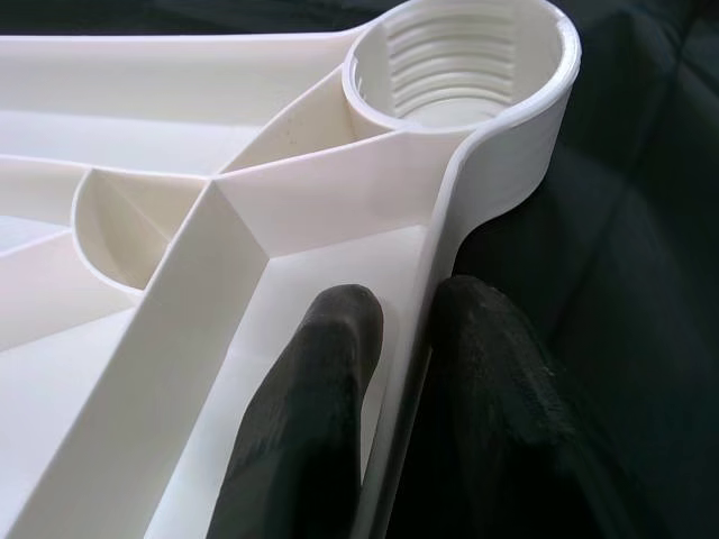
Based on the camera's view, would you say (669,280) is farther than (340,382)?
Yes

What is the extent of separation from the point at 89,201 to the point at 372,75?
0.306 feet

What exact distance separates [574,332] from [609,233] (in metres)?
0.033

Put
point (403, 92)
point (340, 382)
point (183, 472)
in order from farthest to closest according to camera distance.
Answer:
1. point (403, 92)
2. point (183, 472)
3. point (340, 382)

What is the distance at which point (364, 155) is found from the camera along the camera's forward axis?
0.377 ft

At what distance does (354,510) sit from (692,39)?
7.57 inches

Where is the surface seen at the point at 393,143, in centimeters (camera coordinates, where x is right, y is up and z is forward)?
(0.8, 2.9, 11.1)

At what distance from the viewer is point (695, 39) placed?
0.164 meters

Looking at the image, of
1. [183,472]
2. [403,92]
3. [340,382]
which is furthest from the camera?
[403,92]

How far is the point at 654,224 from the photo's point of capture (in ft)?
0.422

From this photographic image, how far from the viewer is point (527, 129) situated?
0.361 ft

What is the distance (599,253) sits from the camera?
12.7 cm

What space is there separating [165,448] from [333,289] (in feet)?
0.210

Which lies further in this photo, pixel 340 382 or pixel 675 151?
pixel 675 151

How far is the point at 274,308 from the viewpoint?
0.439 feet

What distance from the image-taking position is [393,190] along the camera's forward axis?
0.123m

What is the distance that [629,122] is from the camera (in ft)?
0.490

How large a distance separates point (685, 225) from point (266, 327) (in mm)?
119

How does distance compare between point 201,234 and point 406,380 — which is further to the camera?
point 201,234

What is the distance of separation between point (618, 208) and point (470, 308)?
82 mm

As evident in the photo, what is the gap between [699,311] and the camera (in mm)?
112

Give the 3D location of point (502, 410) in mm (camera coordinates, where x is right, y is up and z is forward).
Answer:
(18, -19, 60)

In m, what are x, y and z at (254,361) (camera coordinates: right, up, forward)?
(-0.029, -0.026, 0.127)
